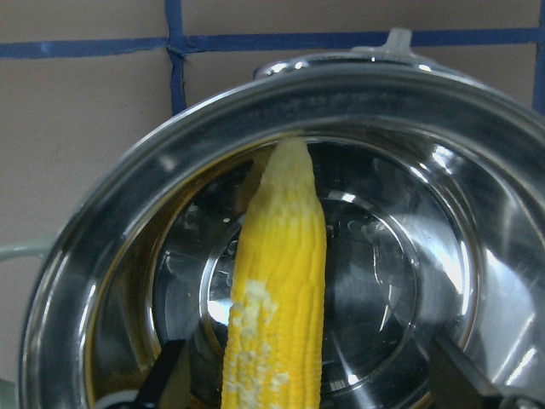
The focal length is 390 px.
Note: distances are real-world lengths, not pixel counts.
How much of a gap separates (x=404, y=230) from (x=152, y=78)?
0.598 ft

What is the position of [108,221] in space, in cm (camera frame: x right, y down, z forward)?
(-6.0, 0.6, 14.0)

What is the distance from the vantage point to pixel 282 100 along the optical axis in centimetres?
13.2

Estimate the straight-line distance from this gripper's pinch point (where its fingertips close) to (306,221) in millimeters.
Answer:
57

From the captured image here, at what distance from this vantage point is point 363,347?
0.811 feet

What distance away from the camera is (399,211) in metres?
0.23

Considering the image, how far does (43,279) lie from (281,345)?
0.11 m

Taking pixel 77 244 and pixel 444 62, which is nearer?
pixel 77 244

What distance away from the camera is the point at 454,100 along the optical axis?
137 millimetres

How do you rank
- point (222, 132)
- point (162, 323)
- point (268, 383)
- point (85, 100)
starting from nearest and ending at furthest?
point (222, 132) → point (268, 383) → point (162, 323) → point (85, 100)

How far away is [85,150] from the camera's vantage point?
254mm

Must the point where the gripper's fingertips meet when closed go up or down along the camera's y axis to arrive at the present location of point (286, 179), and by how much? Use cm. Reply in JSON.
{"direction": "up", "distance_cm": 7.0}

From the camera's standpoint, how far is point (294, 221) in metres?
0.19

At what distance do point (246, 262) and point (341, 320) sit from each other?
0.09 m

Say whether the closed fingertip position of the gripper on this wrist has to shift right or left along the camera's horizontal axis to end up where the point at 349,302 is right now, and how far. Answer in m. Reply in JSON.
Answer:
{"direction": "right", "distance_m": 0.033}

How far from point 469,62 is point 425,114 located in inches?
6.15

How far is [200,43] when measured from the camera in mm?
247

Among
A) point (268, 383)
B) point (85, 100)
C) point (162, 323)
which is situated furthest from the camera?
point (85, 100)

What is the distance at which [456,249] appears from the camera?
228 mm

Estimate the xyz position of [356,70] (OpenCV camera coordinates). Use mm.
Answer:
(26, -44, 130)

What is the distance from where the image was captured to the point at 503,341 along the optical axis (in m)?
0.21

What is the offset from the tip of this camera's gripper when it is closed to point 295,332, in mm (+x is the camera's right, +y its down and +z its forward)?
(-3, 4, 31)

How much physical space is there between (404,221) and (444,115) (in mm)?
104

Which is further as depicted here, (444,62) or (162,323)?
(444,62)

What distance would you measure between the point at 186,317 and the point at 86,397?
0.08 m

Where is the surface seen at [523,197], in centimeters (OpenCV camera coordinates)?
(10.4, -0.3, 16.5)

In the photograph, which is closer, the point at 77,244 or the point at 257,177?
the point at 77,244
